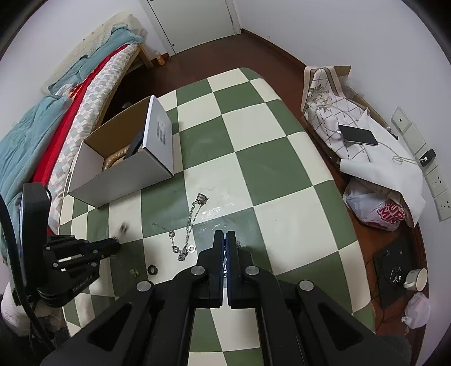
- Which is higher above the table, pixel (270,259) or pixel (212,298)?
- pixel (212,298)
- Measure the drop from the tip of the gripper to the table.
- 2.4 inches
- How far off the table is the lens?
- 7.5 inches
